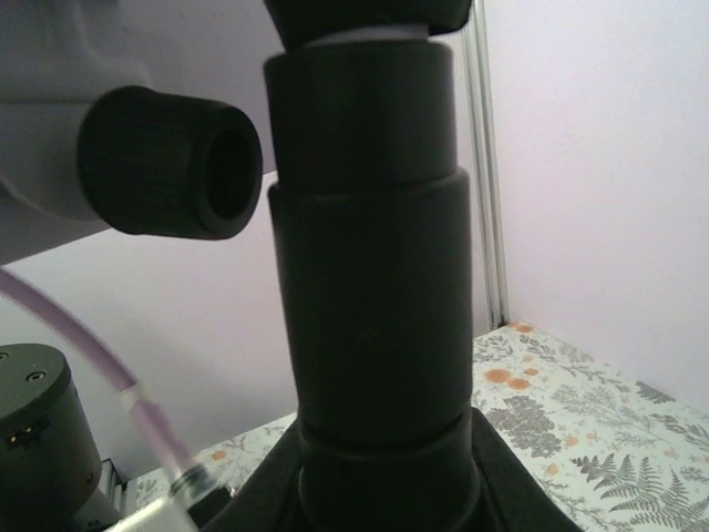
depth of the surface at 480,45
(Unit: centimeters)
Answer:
78.5
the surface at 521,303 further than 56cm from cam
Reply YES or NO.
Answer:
YES
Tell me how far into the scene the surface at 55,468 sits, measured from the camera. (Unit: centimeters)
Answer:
19.1
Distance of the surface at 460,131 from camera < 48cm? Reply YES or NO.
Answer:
NO
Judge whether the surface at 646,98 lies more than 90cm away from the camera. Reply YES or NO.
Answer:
NO
